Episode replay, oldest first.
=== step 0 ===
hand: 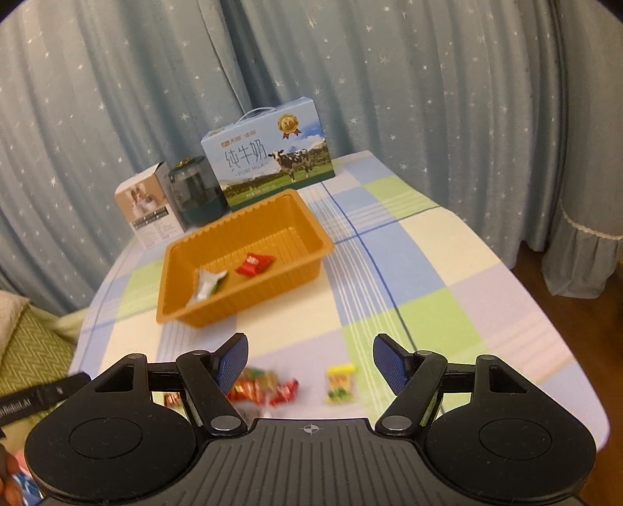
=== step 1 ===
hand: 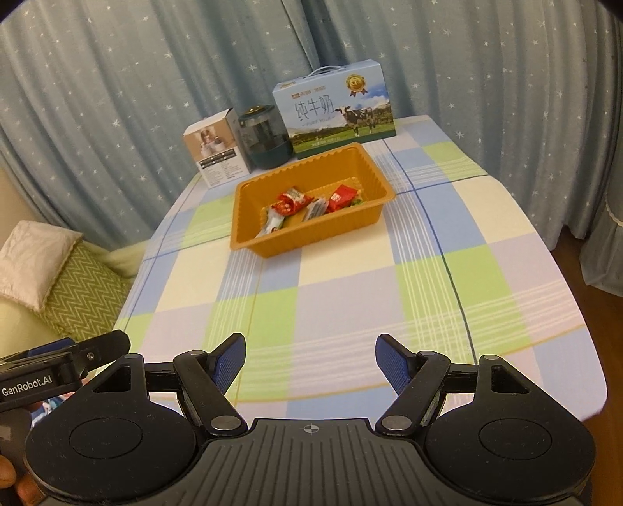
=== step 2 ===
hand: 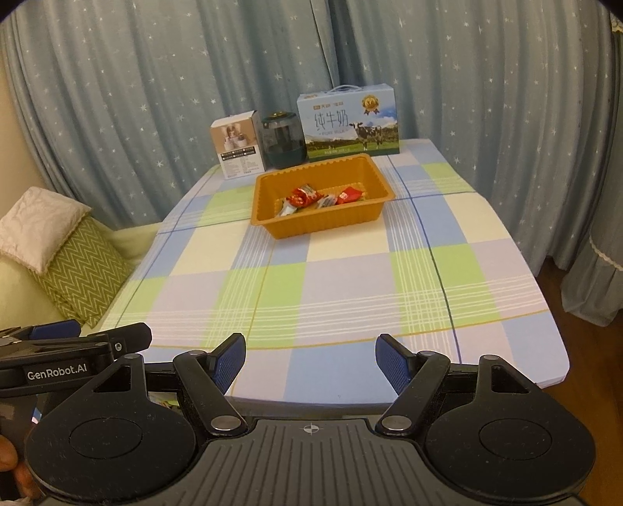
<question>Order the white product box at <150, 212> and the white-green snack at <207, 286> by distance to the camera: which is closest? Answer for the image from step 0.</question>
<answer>The white-green snack</answer>
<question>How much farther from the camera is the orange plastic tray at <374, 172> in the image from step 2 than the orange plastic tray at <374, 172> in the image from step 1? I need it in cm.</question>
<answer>11.2 cm</answer>
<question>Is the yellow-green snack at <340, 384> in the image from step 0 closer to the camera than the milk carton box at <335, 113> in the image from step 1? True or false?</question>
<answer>True</answer>
